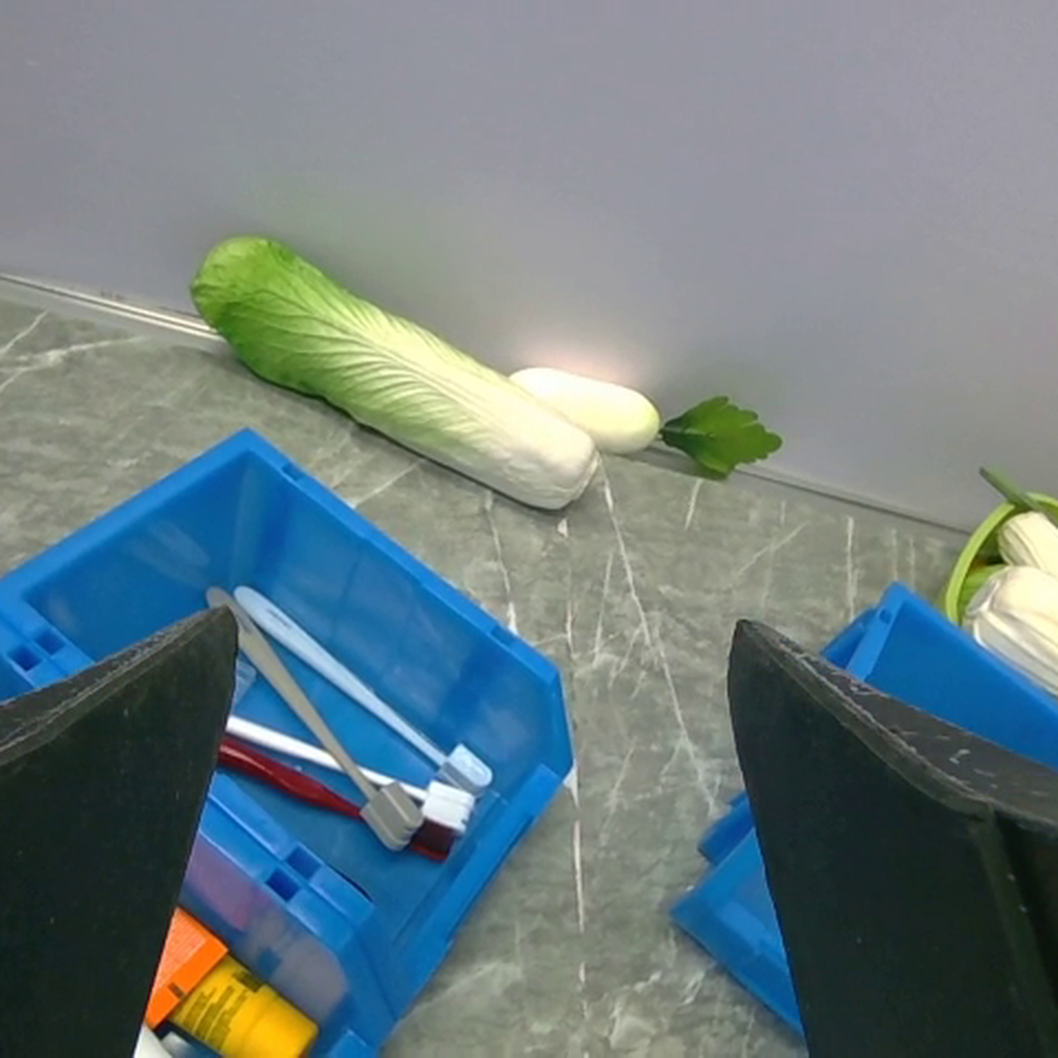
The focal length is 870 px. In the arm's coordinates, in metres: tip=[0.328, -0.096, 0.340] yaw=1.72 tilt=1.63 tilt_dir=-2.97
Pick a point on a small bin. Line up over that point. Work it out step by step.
Small bin: at (144, 552)
Spot straight below the gripper: (254, 1030)
Error right in the image ~ -0.100 m
Error up in the image ~ 0.186 m
Image right, in the arm's axes = (cos(yaw), sin(yaw)) = (cos(1.72), sin(1.72)) = (-0.149, 0.989)
Image up, in the arm's axes = (-sin(yaw), cos(yaw)) = (-0.989, -0.149)
Move = error right * image right + error up * image up = -0.100 * (-0.149, 0.989) + 0.186 * (-0.989, -0.149) = (-0.169, -0.127) m
New position = tip + move = (0.328, -0.096) + (-0.169, -0.127) = (0.159, -0.223) m
Distance to move = sqrt((-0.169)**2 + (-0.127)**2) = 0.211 m
Lined up before moving (within 0.02 m)? 0.211 >= 0.02, so no
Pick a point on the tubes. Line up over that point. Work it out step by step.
Tubes: at (223, 1001)
Spot straight below the gripper: (254, 1030)
Error right in the image ~ -0.015 m
Error up in the image ~ 0.009 m
Image right, in the arm's axes = (cos(yaw), sin(yaw)) = (cos(1.72), sin(1.72)) = (-0.149, 0.989)
Image up, in the arm's axes = (-sin(yaw), cos(yaw)) = (-0.989, -0.149)
Move = error right * image right + error up * image up = -0.015 * (-0.149, 0.989) + 0.009 * (-0.989, -0.149) = (-0.007, -0.016) m
New position = tip + move = (0.328, -0.096) + (-0.007, -0.016) = (0.321, -0.112) m
Distance to move = sqrt((-0.007)**2 + (-0.016)**2) = 0.017 m
Lined up before moving (within 0.02 m)? 0.017 < 0.02, so yes
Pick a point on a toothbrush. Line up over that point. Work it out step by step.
Toothbrush: at (353, 684)
Spot straight below the gripper: (254, 1030)
Error right in the image ~ 0.019 m
Error up in the image ~ 0.181 m
Image right, in the arm's axes = (cos(yaw), sin(yaw)) = (cos(1.72), sin(1.72)) = (-0.149, 0.989)
Image up, in the arm's axes = (-sin(yaw), cos(yaw)) = (-0.989, -0.149)
Move = error right * image right + error up * image up = 0.019 * (-0.149, 0.989) + 0.181 * (-0.989, -0.149) = (-0.182, -0.008) m
New position = tip + move = (0.328, -0.096) + (-0.182, -0.008) = (0.146, -0.104) m
Distance to move = sqrt((-0.182)**2 + (-0.008)**2) = 0.182 m
Lined up before moving (within 0.02 m)? 0.182 >= 0.02, so no
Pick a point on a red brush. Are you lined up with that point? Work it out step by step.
Red brush: at (289, 776)
Spot straight below the gripper: (254, 1030)
Error right in the image ~ -0.006 m (measured in the arm's xy plane; from this camera angle, the point appears right of the landing spot)
Error up in the image ~ 0.120 m
Image right, in the arm's axes = (cos(yaw), sin(yaw)) = (cos(1.72), sin(1.72)) = (-0.149, 0.989)
Image up, in the arm's axes = (-sin(yaw), cos(yaw)) = (-0.989, -0.149)
Move = error right * image right + error up * image up = -0.006 * (-0.149, 0.989) + 0.120 * (-0.989, -0.149) = (-0.118, -0.024) m
New position = tip + move = (0.328, -0.096) + (-0.118, -0.024) = (0.210, -0.120) m
Distance to move = sqrt((-0.118)**2 + (-0.024)**2) = 0.120 m
Lined up (within 0.02 m)? 0.120 >= 0.02, so no
